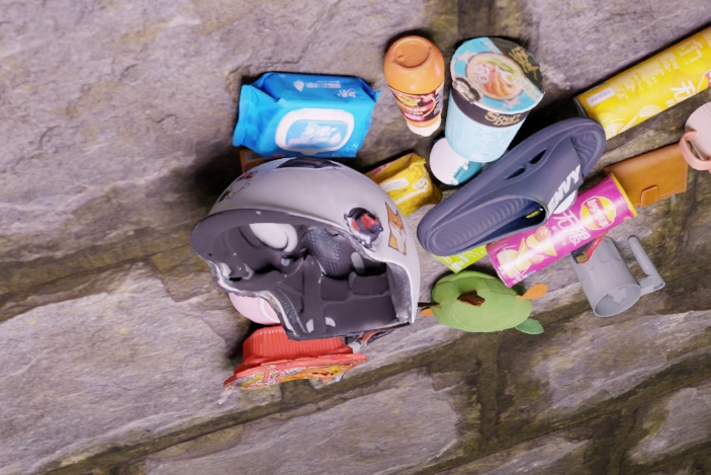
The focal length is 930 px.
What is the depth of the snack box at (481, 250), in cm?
133.4
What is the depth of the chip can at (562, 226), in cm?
131.5
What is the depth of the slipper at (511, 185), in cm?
114.3
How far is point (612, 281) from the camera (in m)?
1.443
